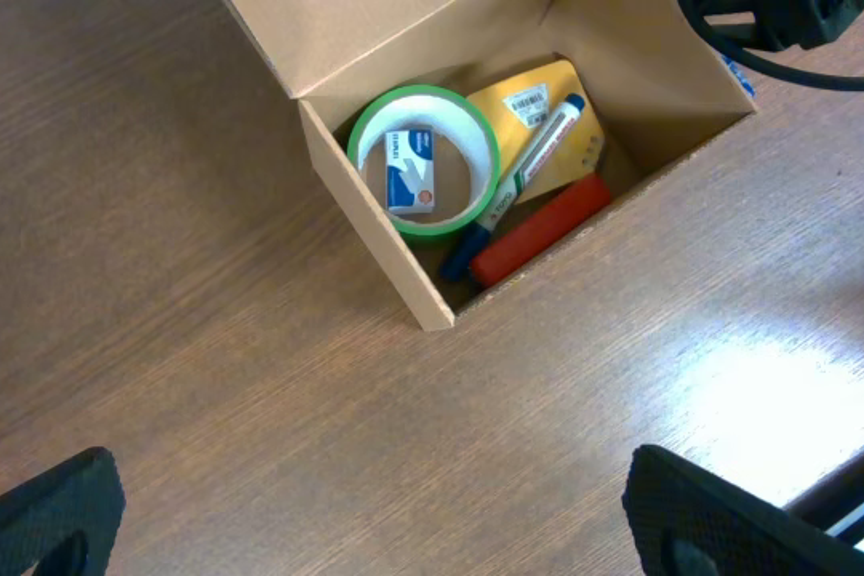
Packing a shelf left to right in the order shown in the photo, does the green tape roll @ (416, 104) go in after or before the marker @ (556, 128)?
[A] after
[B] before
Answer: B
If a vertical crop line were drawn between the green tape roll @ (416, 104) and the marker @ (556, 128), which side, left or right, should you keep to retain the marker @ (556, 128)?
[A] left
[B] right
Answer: B
